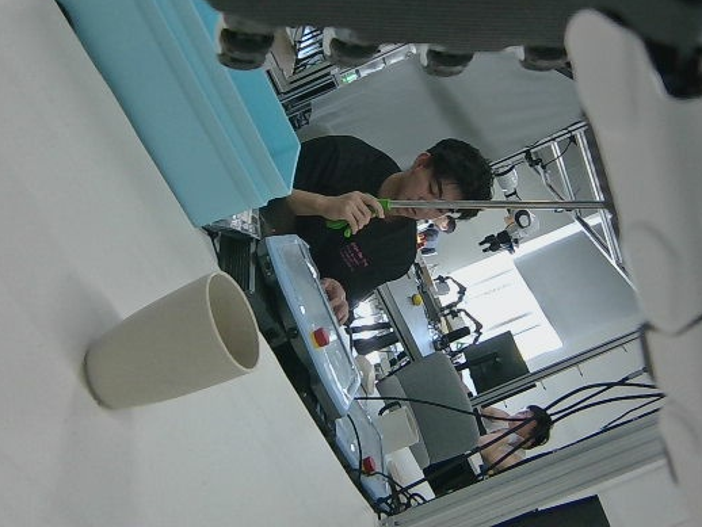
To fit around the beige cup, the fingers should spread 6.9cm.
